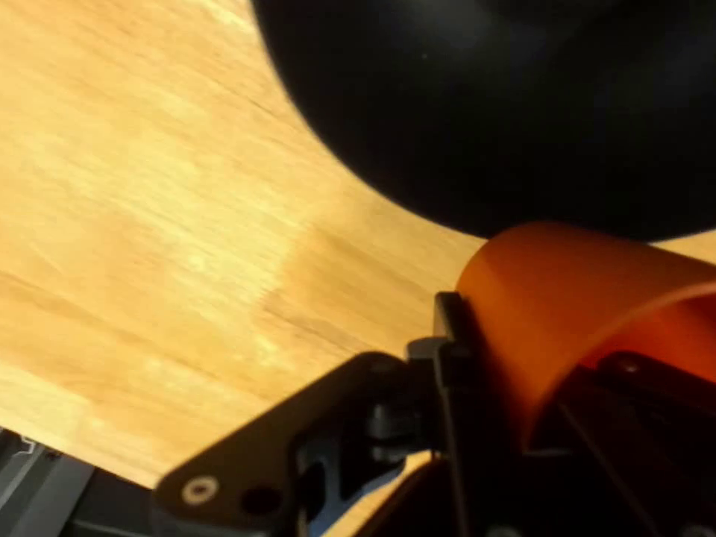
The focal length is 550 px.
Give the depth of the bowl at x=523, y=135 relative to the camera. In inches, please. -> 8.0
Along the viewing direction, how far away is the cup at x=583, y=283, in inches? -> 4.7
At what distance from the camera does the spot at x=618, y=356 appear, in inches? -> 4.8
